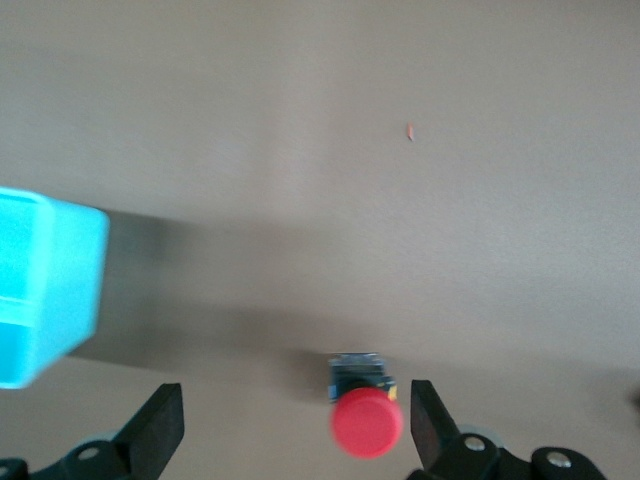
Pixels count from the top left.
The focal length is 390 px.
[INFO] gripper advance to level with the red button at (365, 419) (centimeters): 3.7
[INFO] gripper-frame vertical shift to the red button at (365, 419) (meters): down 0.034
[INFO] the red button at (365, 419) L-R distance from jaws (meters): right 0.033
